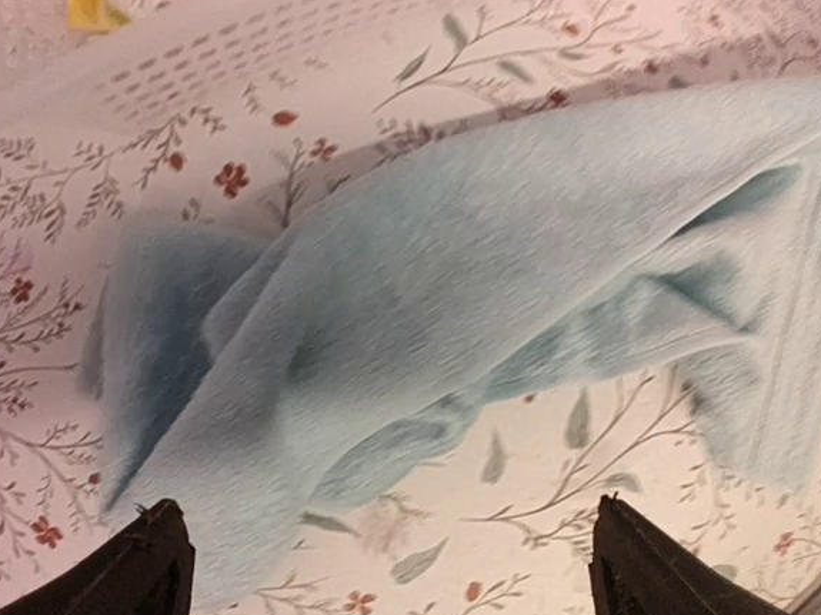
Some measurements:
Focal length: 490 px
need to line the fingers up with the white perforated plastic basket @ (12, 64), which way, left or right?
left
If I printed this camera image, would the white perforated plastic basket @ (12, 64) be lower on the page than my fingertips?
no
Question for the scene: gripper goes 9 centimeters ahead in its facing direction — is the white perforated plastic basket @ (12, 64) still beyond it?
yes
